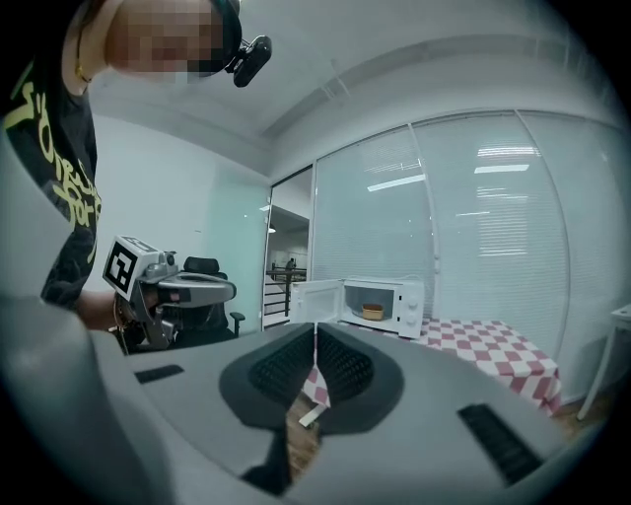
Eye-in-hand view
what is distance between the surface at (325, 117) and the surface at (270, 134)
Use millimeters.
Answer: approximately 1273 millimeters
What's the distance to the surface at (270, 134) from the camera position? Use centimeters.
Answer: approximately 229.6 centimeters
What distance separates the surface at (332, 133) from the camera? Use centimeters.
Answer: approximately 148.5 centimeters
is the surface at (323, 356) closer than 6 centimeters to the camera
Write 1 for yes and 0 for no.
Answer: 0
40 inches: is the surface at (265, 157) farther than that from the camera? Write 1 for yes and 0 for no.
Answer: 1
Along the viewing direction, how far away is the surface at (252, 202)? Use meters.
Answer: approximately 2.068 meters
